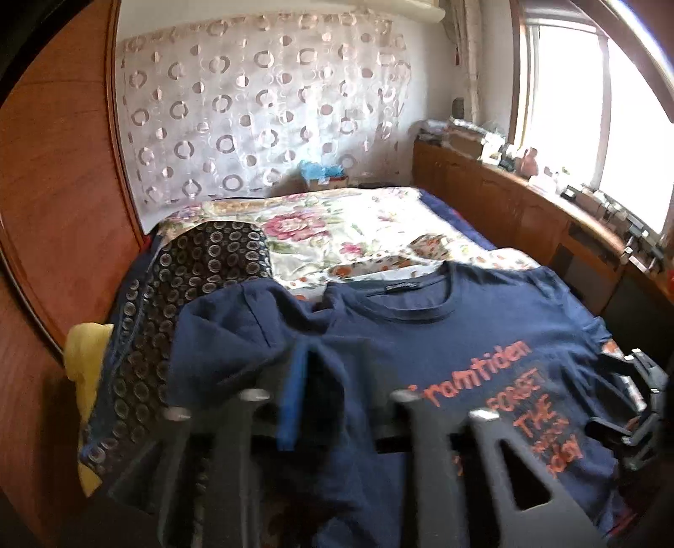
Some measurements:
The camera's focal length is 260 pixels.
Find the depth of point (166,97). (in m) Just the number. 1.135
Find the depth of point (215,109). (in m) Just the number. 1.325
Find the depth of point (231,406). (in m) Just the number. 0.074
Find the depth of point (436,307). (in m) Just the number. 0.300
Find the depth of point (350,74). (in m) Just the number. 1.409
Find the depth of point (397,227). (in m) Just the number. 1.025
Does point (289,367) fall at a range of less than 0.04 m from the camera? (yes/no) No
